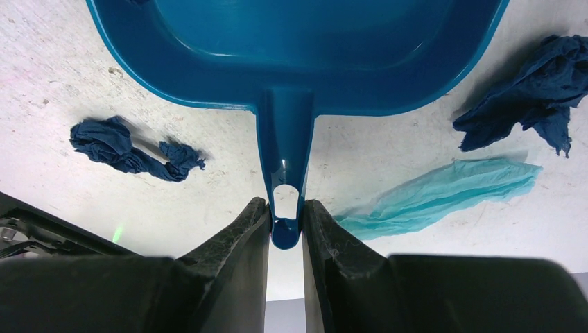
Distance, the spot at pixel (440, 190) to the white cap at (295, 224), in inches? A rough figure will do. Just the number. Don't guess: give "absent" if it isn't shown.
absent
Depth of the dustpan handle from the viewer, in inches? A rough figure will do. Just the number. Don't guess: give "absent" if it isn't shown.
5
